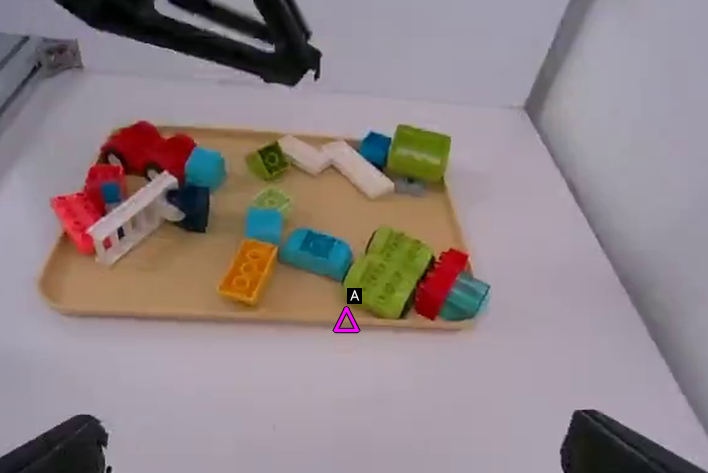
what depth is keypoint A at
about 412 mm
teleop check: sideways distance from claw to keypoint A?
right by 9 mm
